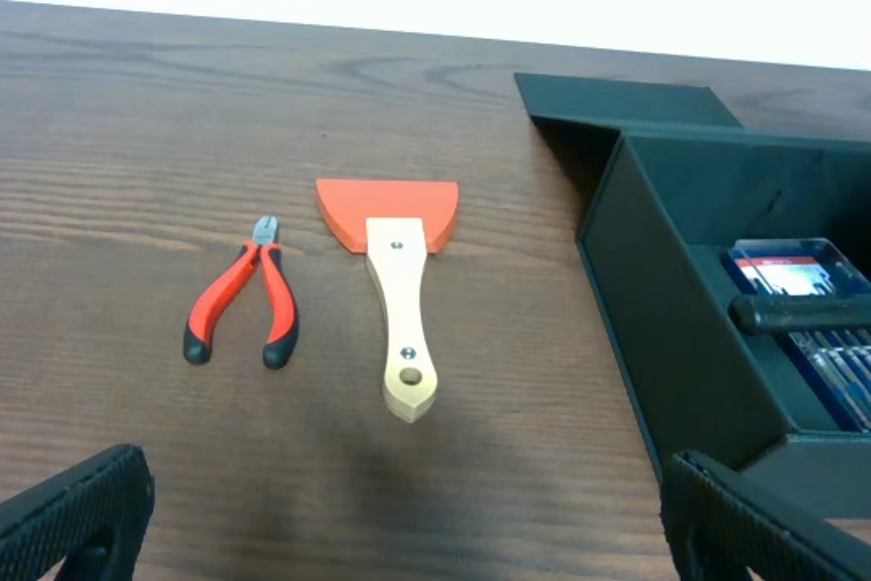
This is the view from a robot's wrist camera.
[request] To separate the pliers seen at (260,250) from the gripper, is it good advice to move the pliers seen at (260,250) toward the camera image's right?
[reply] No
[request] Rotate the picture 90 degrees clockwise: which edge, top or bottom, is the box seen at (700,184) now closer to?
[reply] Bottom
[request] Nudging the pliers seen at (260,250) sideways with fingers on its left side in the camera's view: toward the gripper or away from the gripper?
[reply] Toward the gripper
